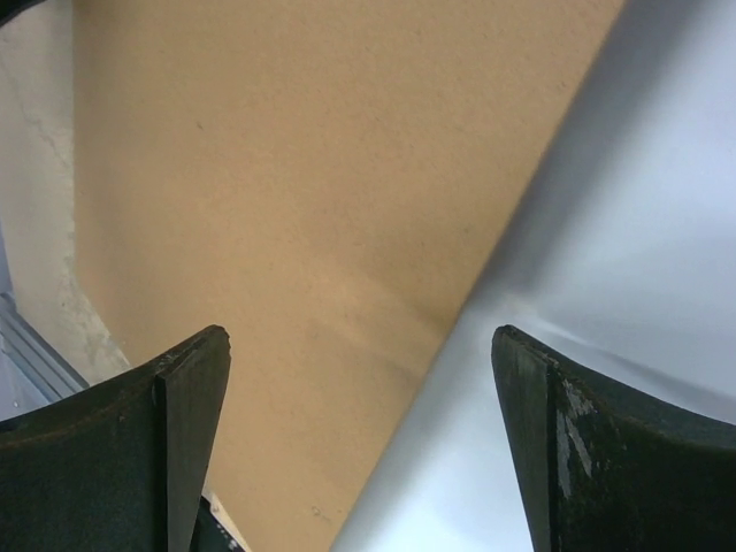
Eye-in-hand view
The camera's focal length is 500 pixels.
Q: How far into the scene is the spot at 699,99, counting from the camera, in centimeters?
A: About 12.6 cm from the camera.
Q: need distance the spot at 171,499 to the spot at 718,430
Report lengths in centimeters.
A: Approximately 10.2 cm.
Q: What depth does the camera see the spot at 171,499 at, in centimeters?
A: Somewhere near 10.5 cm.
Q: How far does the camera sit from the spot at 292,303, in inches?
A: Around 9.0 in.
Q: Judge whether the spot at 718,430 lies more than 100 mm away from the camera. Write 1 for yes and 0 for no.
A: 0
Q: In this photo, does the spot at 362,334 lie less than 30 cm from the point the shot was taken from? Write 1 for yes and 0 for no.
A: 1
